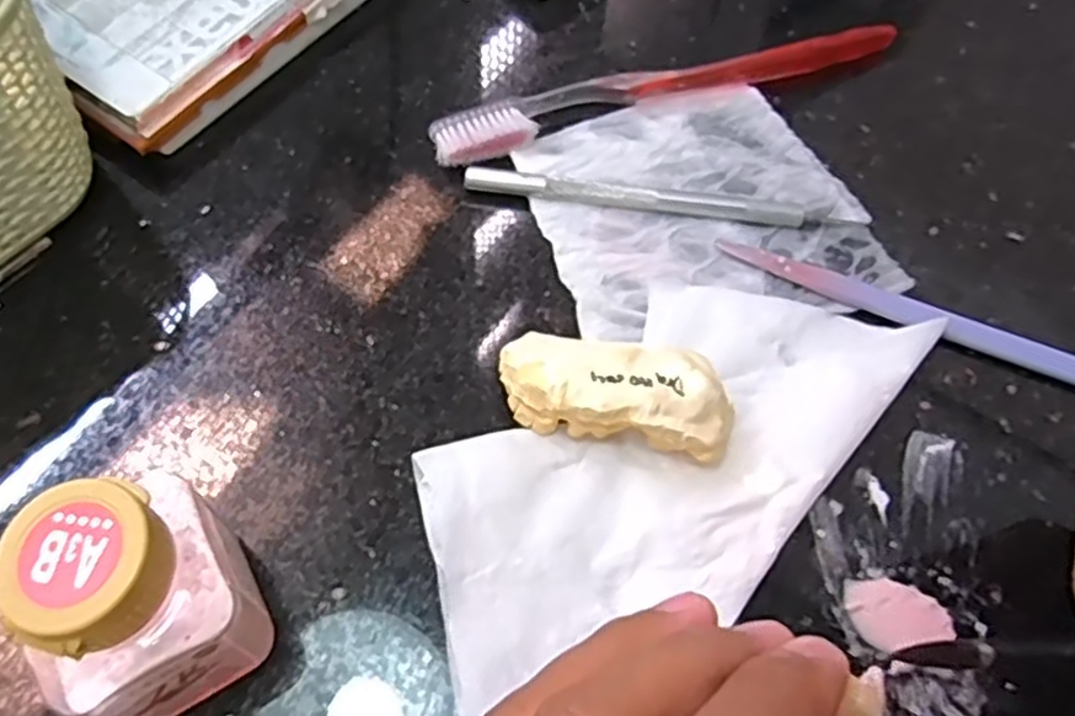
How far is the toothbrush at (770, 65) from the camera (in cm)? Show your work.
Edge pixels: (434, 147), (897, 30)
Physical size across the line of sight ≈ 18.4 cm
Size in the image = sqrt((897 - 434)^2 + (147 - 30)^2) = 478 px
Focal length ≈ 780 px
Depth = focal length * physical size / size in the image = 780 * 18.4 / 478 = 30.0 cm
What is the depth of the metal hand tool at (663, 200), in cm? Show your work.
Edge pixels: (464, 177), (860, 222)
Physical size across the line of sight ≈ 13.9 cm
Size in the image = sqrt((860 - 464)^2 + (222 - 177)^2) = 399 px
Depth = focal length * physical size / size in the image = 780 * 13.9 / 399 = 27.2 cm
